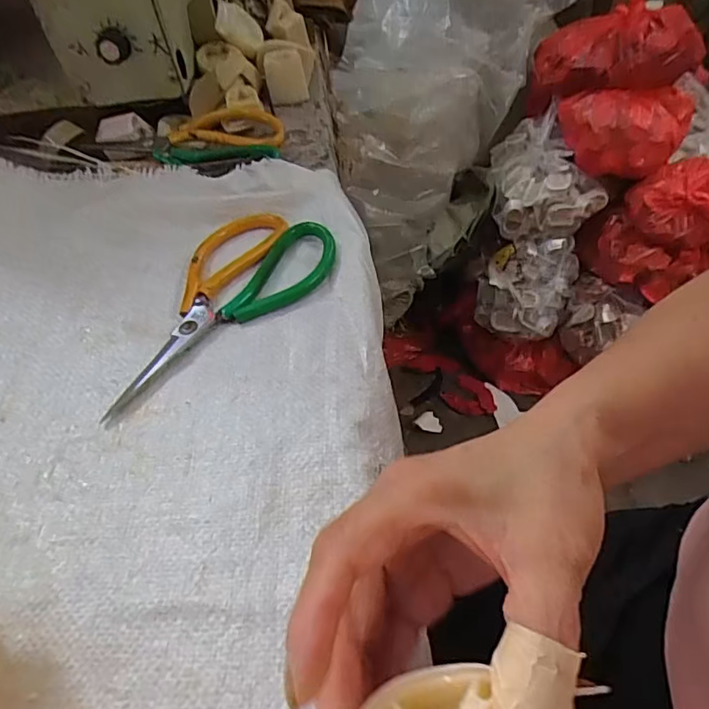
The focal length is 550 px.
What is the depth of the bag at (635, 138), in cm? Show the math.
Edges: (558, 119), (692, 119)
Physical size across the view ~ 24.0 cm
Size in pixels = 692 - 558 = 134 px
Depth = focal length * physical size / size in pixels = 550 * 24.0 / 134 = 98.5 cm
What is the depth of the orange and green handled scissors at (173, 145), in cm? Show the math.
Edges: (79, 148), (284, 130)
Physical size across the view ~ 18.4 cm
Size in pixels = sqrt((284 - 79)**2 + (148 - 130)**2) = 206 px
Depth = focal length * physical size / size in pixels = 550 * 18.4 / 206 = 49.1 cm
